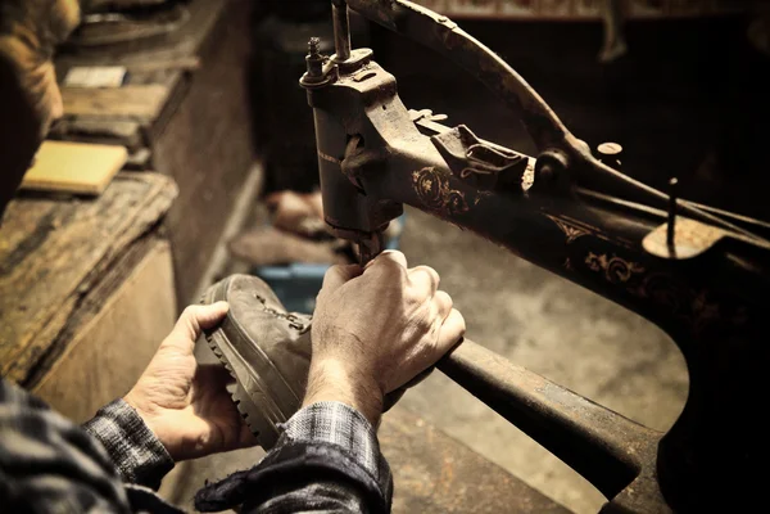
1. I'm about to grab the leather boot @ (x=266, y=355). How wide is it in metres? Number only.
0.11
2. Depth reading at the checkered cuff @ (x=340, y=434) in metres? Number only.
1.19
